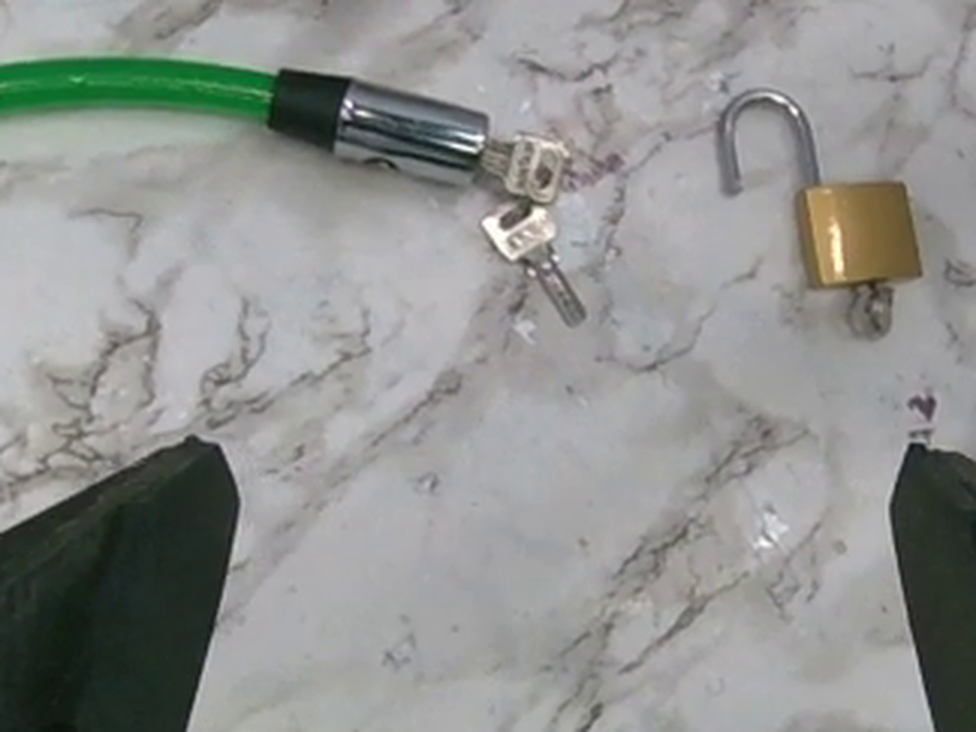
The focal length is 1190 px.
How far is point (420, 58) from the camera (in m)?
0.343
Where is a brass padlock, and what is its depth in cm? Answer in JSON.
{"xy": [857, 224], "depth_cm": 36.5}
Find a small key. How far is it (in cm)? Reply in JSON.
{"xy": [522, 230], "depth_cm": 34.2}
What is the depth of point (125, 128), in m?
0.315
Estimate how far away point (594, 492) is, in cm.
34.0
